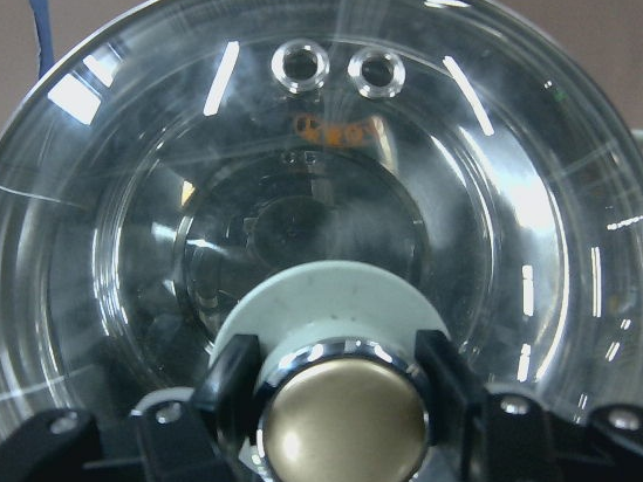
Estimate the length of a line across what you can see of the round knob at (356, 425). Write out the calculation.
Actual size ≈ 3.7 cm
Opposite edges: (272, 472), (416, 393)
Size in the image = sqrt((416 - 272)^2 + (472 - 393)^2) = 164 px
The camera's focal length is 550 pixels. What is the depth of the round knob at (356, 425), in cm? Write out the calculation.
Depth = focal length * actual size / size in the image = 550 * 3.7 / 164 = 12.4 cm
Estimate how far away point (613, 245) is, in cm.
18.6
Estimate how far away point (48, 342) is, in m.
0.188
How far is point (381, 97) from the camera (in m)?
0.193
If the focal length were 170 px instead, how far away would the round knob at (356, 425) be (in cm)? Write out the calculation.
Depth = focal length * actual size / size in the image = 170 * 3.7 / 164 = 3.8 cm
